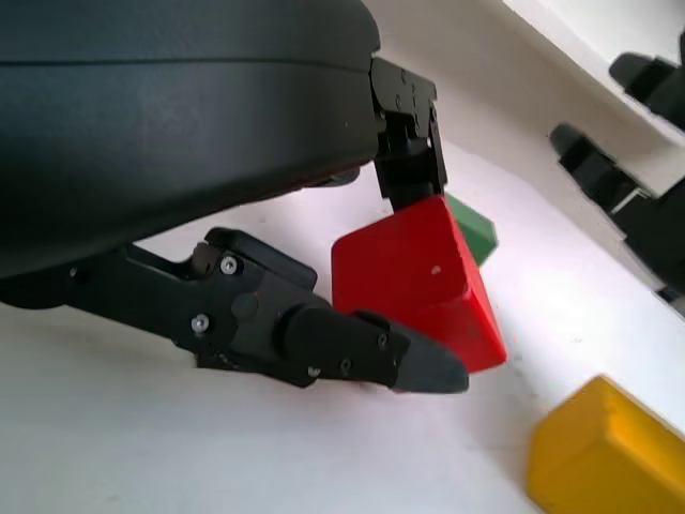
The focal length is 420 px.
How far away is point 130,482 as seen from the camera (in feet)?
0.317

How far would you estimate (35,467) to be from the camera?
0.090 metres

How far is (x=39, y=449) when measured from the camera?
0.303 ft

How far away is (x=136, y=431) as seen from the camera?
0.105 meters

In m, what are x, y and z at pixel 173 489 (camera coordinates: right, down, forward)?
(-0.040, 0.057, 0.100)

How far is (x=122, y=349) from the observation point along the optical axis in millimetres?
116

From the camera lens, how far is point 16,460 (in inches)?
3.51

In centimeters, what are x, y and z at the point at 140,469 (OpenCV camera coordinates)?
(-4.8, 5.2, 10.0)

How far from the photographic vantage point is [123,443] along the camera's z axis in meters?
0.102

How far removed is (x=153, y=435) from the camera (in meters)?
0.106

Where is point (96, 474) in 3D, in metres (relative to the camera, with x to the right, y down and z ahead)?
(-0.056, 0.050, 0.094)

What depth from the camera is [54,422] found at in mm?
97
